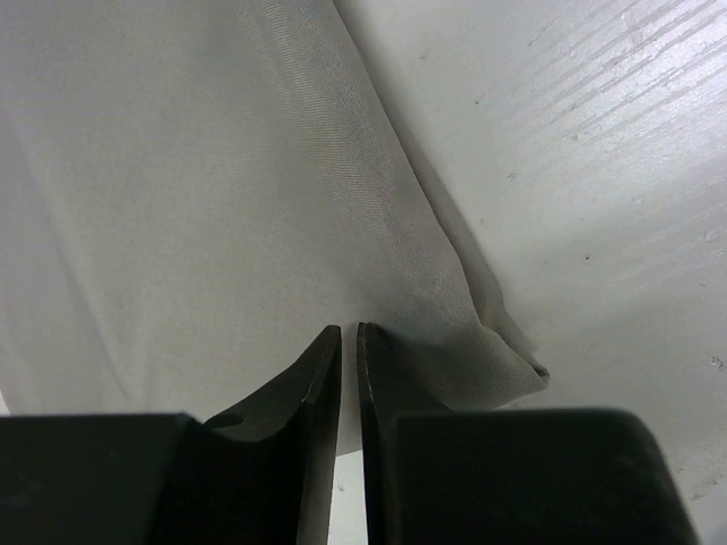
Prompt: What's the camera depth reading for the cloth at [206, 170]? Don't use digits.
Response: One hundred ninety-six millimetres.

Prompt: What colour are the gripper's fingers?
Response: The gripper's fingers are black.

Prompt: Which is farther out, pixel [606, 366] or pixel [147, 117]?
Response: Pixel [147, 117].

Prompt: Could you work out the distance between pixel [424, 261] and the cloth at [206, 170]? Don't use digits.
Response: One hundred thirteen millimetres.

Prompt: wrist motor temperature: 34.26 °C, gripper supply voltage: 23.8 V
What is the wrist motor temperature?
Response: The wrist motor temperature is 34.26 °C.

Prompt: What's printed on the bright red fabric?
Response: The fabric is plain and greyish, not red.

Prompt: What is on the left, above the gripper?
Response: It is a piece of cloth.

